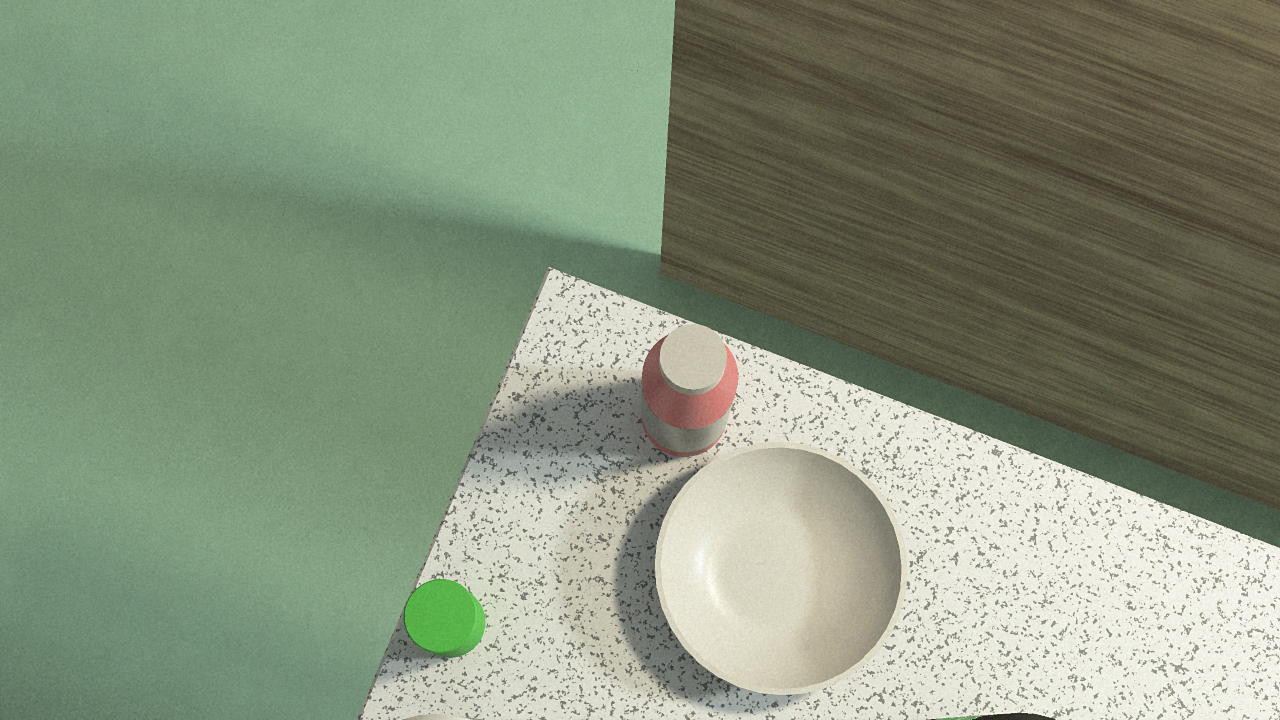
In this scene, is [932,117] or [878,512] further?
[932,117]

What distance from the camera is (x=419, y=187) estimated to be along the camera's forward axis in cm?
170.3

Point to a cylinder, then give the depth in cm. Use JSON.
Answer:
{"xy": [444, 618], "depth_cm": 80.9}

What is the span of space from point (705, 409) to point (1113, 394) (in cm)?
81.0

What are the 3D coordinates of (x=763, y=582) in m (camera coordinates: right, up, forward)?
(0.063, -0.114, 0.859)

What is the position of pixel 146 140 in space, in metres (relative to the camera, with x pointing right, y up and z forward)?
(-0.504, 0.224, 1.713)

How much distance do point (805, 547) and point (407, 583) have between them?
821 mm

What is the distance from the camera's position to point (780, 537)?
86.4 centimetres

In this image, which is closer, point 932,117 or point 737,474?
point 737,474

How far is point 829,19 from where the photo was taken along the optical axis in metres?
1.005

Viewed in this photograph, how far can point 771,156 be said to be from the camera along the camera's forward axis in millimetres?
1257

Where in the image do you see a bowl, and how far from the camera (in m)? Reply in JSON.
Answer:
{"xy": [781, 568], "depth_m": 0.861}

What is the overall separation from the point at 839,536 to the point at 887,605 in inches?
1.80

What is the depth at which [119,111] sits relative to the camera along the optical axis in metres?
1.720

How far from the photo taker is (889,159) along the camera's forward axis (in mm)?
1174

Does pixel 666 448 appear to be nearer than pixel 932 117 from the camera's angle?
Yes

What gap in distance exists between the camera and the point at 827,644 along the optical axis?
0.846 metres

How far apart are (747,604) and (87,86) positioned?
114.5 centimetres

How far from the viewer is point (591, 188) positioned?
5.591ft
